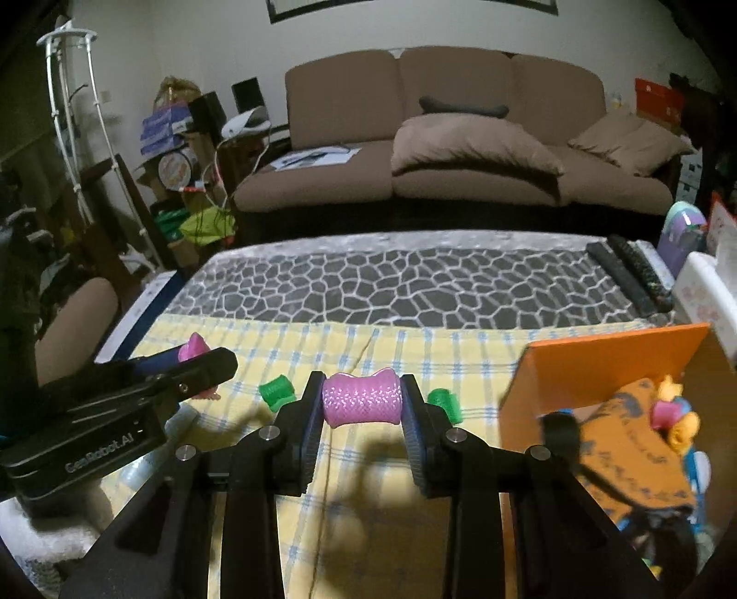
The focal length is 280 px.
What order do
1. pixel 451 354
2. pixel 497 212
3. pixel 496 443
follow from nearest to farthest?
pixel 496 443 → pixel 451 354 → pixel 497 212

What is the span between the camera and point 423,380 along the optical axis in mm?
253

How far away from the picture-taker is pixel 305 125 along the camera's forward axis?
122.8cm

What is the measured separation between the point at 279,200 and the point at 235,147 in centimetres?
35.3

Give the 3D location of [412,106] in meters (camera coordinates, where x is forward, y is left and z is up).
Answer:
(1.074, -0.240, 0.933)

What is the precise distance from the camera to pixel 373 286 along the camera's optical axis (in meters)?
0.369

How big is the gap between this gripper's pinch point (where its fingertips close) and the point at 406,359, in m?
0.152

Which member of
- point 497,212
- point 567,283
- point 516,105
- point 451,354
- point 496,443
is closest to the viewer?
point 496,443

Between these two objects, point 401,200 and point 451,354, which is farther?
point 401,200

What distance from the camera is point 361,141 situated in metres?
1.203

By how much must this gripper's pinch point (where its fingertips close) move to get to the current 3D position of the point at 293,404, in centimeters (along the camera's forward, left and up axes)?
(-3.5, 2.5, 0.2)

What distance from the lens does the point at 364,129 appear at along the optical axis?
1175 mm

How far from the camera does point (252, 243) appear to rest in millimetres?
1075

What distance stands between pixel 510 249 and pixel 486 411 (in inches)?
10.67

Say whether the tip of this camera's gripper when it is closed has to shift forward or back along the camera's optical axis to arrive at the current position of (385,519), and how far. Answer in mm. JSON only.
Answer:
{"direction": "forward", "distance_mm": 38}

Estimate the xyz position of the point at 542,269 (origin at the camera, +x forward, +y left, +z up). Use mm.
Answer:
(342, -257, 53)

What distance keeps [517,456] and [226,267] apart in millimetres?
519

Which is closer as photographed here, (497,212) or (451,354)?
(451,354)

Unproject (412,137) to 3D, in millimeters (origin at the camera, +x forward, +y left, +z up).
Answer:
(736, -152, 507)

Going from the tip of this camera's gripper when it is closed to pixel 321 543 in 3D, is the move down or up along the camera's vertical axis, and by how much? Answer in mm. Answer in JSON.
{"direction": "down", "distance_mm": 140}

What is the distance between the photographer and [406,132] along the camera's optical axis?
2.522ft

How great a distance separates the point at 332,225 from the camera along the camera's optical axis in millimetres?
957

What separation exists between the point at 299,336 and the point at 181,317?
0.742ft

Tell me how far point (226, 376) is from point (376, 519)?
0.150 meters

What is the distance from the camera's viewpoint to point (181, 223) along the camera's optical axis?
1.255 m

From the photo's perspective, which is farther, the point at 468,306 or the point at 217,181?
the point at 217,181

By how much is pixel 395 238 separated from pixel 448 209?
1.572 ft
